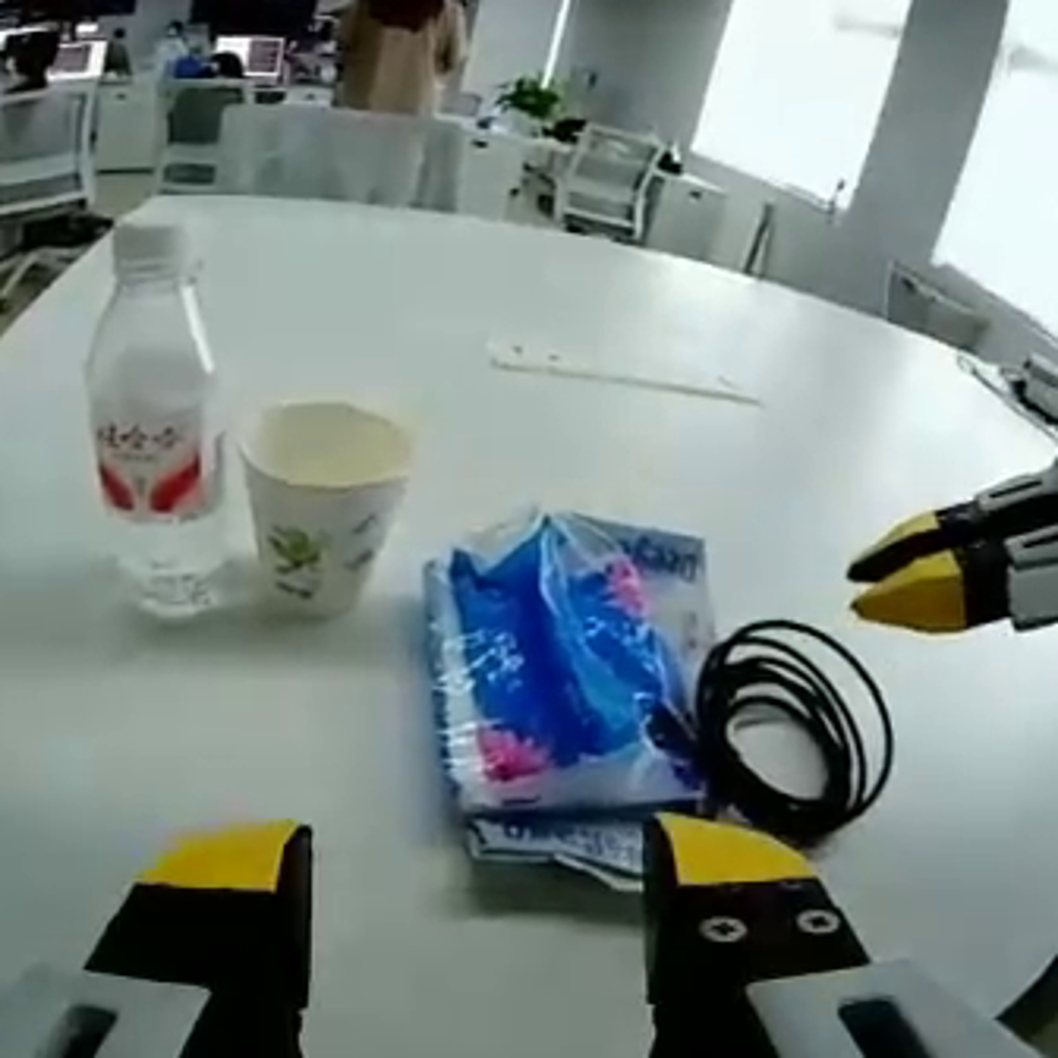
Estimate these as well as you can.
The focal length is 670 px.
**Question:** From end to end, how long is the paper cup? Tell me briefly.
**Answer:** Looks like 9.4 centimeters.

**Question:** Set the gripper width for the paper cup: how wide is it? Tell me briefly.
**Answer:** Best guess: 5.9 centimeters.

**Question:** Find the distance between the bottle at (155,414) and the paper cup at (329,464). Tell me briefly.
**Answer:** ~9.6 centimeters

